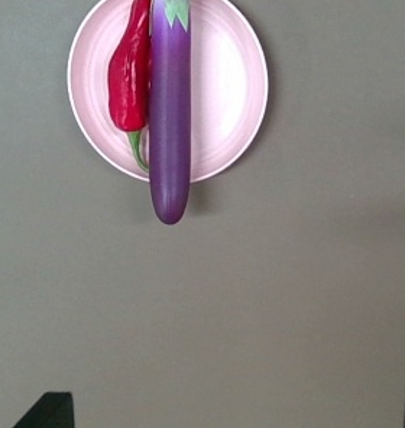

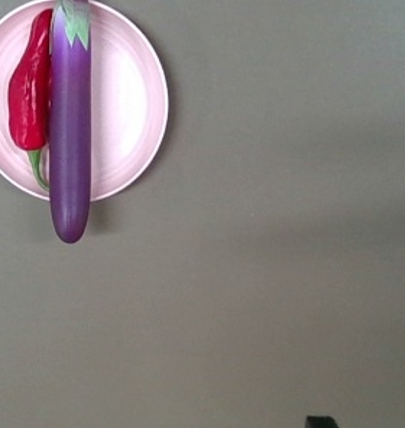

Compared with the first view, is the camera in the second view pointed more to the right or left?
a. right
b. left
a
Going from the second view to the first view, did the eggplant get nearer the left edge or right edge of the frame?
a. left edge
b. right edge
b
